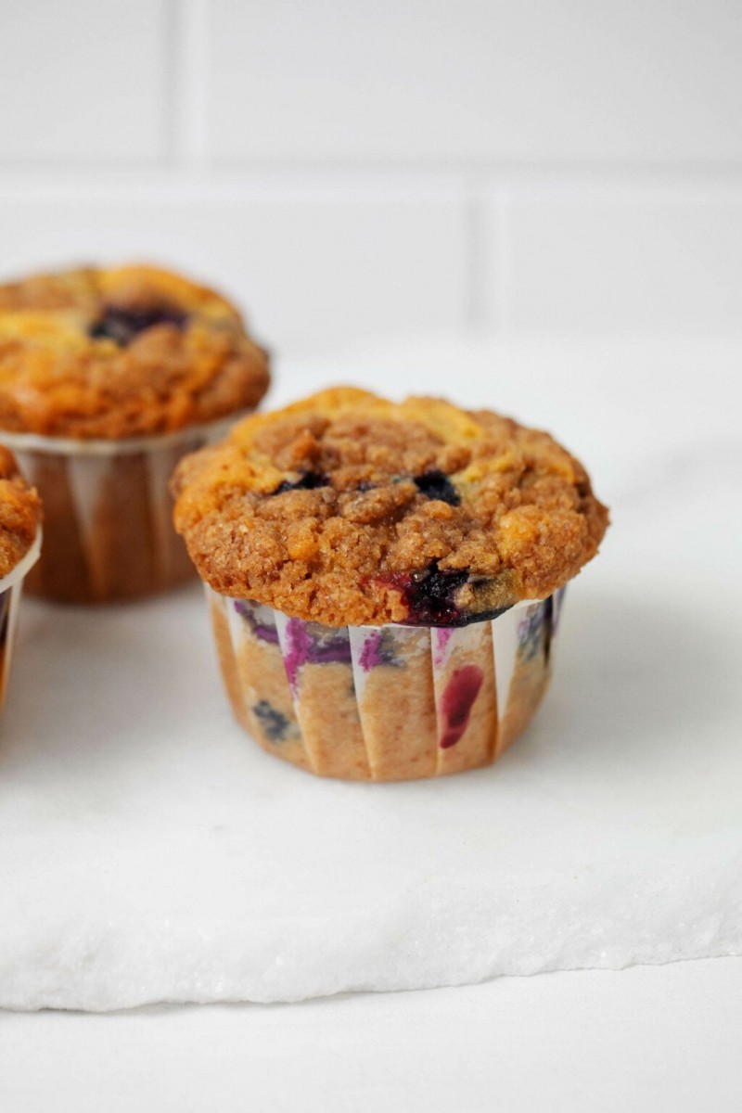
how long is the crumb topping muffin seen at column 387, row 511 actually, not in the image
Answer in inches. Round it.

From one end to the other, the crumb topping muffin seen at column 387, row 511 is roughly 3 in.

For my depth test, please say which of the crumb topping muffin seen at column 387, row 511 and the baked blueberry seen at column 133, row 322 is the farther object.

Of the crumb topping muffin seen at column 387, row 511 and the baked blueberry seen at column 133, row 322, the one farther from the camera is the baked blueberry.

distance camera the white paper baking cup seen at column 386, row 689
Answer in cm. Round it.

The white paper baking cup seen at column 386, row 689 sits 35 cm from the camera.

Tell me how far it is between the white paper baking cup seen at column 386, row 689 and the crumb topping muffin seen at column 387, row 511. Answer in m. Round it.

A straight line from the white paper baking cup seen at column 386, row 689 to the crumb topping muffin seen at column 387, row 511 would be 0.03 m long.

